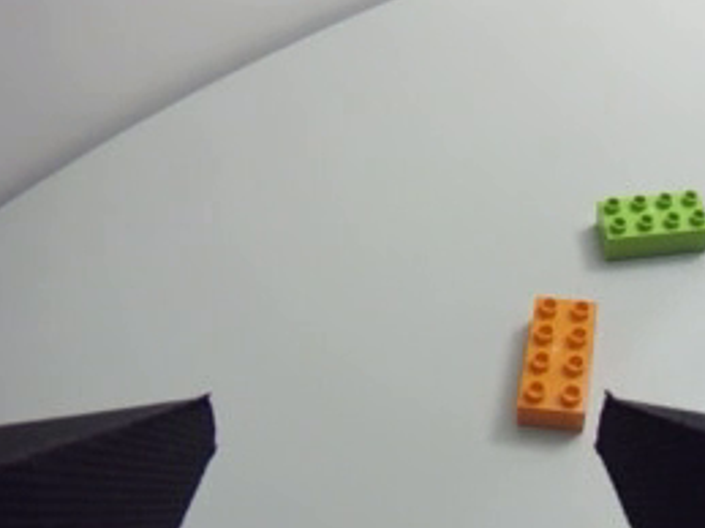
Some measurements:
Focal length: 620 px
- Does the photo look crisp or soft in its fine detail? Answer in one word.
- Soft
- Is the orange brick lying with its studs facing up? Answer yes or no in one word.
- Yes
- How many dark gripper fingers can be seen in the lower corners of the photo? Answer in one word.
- Two
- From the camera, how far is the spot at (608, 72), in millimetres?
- about 449 mm
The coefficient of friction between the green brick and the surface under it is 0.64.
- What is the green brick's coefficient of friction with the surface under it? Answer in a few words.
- It is 0.64
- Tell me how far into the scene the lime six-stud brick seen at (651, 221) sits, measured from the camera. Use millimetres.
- about 309 mm
